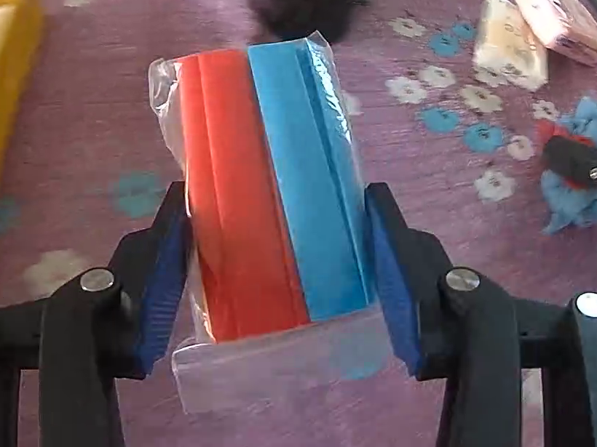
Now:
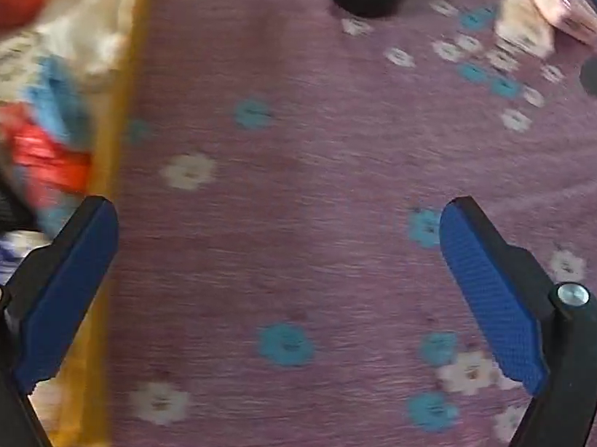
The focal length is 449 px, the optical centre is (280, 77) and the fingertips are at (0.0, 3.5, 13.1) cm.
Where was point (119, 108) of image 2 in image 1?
out of view
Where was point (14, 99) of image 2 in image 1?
out of view
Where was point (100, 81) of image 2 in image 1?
out of view
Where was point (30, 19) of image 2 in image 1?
out of view
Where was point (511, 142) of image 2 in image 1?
[486, 220]
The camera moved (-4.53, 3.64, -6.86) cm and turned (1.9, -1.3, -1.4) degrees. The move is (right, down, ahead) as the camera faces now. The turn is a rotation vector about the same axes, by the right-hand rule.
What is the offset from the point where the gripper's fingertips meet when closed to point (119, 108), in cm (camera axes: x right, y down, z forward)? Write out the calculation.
In image 1: out of view, so can't triangulate
Depth by eye ≈ 20.7 cm
Right of the camera ≈ -7.8 cm
Down from the camera ≈ 1.5 cm
Offset = (right, down, depth) - fingertips = (-7.8, 1.5, 20.7) - (0.0, 3.5, 13.1) = (-7.8, -2.0, 7.6) cm
Between the fingers? no
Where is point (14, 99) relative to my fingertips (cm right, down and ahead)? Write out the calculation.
In image 1: out of view, so can't triangulate
Depth by eye ≈ 20.9 cm
Right of the camera ≈ -14.2 cm
Down from the camera ≈ 1.1 cm
Offset = (right, down, depth) - fingertips = (-14.2, 1.1, 20.9) - (0.0, 3.5, 13.1) = (-14.2, -2.4, 7.8) cm
Between the fingers? no
